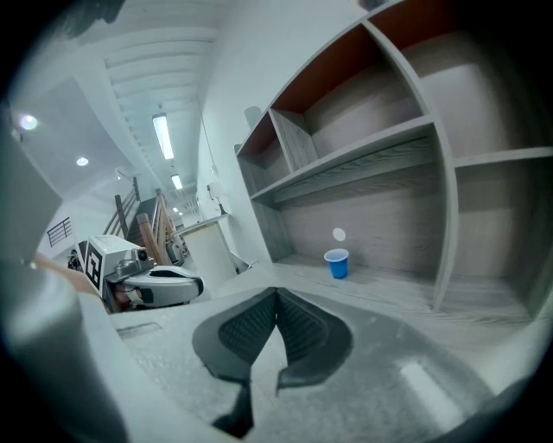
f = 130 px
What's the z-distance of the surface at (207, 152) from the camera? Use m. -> 1.532 meters.
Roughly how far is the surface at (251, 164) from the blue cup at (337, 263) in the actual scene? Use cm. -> 55.5 centimeters.
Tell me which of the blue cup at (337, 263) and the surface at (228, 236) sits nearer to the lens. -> The blue cup at (337, 263).
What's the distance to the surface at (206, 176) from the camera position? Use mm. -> 2031 millimeters.
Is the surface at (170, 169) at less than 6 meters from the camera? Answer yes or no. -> Yes.
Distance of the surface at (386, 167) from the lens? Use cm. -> 24.0 centimeters.
